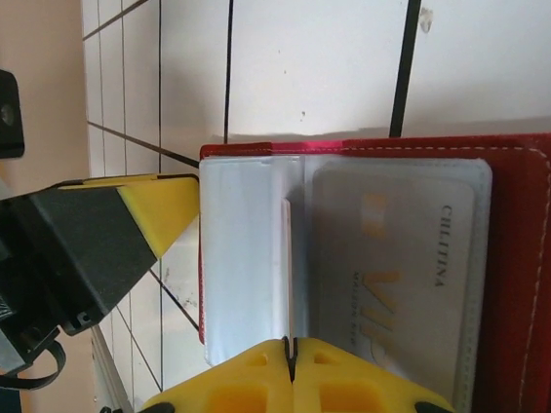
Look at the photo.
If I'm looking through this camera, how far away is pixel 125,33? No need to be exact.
32 centimeters, roughly.
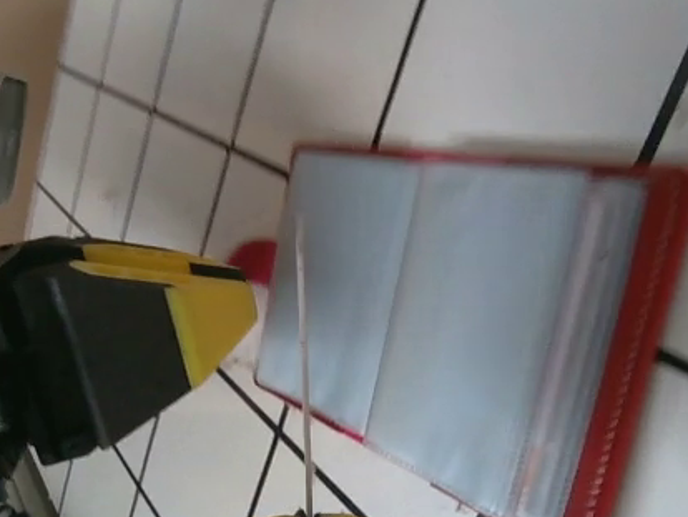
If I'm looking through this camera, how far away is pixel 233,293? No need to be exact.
22 centimeters, roughly.
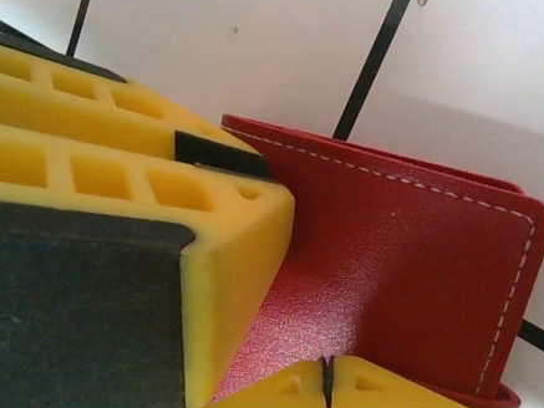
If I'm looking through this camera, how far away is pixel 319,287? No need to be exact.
10 centimeters, roughly.
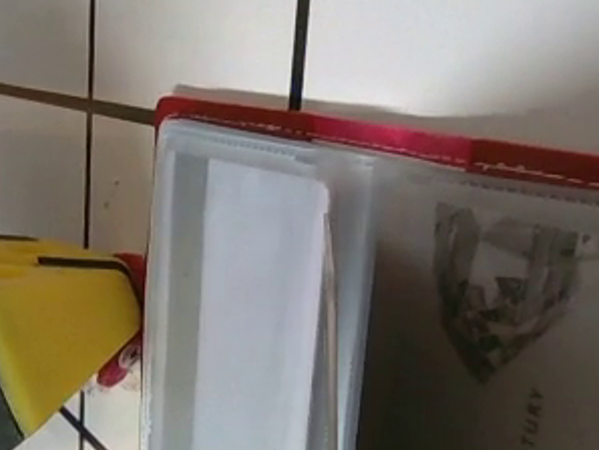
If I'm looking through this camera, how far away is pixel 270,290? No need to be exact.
14 centimeters, roughly.
